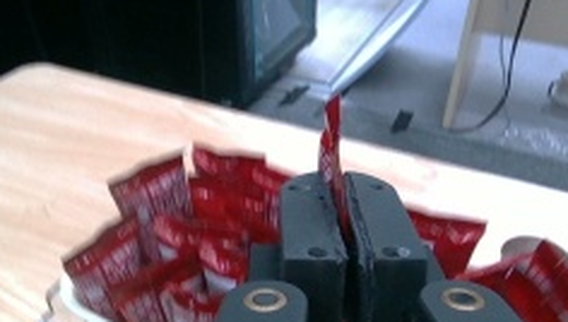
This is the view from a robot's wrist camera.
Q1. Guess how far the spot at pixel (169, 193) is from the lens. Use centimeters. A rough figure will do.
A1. Looks like 17cm.

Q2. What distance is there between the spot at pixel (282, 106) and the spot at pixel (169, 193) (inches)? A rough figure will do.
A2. That's roughly 65in.

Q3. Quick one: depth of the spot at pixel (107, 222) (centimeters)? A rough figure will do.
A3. Roughly 39cm from the viewpoint.

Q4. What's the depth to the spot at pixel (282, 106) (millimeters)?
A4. It's roughly 1796mm from the lens.

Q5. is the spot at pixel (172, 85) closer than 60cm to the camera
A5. No

